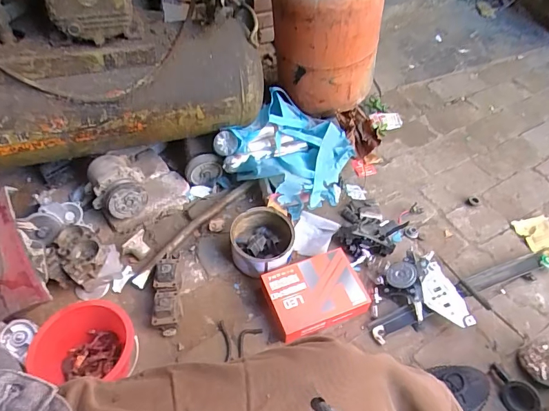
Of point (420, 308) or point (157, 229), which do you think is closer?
point (420, 308)

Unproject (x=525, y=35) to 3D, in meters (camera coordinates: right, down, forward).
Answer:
(1.067, -0.723, 1.735)

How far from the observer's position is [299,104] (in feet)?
4.22

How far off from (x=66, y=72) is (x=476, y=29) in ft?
5.57

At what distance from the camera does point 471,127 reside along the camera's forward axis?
1.37 m

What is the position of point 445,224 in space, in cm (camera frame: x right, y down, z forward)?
(46.2, 5.1, 109.9)

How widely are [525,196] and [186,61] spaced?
3.287 ft

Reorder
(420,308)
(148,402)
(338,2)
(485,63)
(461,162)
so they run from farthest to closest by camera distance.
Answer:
(485,63) > (461,162) > (338,2) > (420,308) > (148,402)

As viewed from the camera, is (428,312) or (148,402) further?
(428,312)

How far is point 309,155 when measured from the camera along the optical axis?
3.971ft

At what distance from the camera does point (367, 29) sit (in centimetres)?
113.2

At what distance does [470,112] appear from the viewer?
142.1 centimetres

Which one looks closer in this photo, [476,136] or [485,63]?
[476,136]

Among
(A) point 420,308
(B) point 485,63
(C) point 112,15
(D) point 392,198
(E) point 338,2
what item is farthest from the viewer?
(B) point 485,63

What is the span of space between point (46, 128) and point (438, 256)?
0.97m

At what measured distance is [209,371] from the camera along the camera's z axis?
0.44 m

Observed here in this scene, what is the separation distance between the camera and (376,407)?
43.9 cm

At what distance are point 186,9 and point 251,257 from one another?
2.301ft

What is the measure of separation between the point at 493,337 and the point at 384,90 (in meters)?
0.93

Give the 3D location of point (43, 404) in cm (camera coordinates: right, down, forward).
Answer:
(-13.6, 11.7, 23.9)

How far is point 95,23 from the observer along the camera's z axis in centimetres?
80.4

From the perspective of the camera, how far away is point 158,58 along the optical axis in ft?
2.98

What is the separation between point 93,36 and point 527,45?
170.5 centimetres
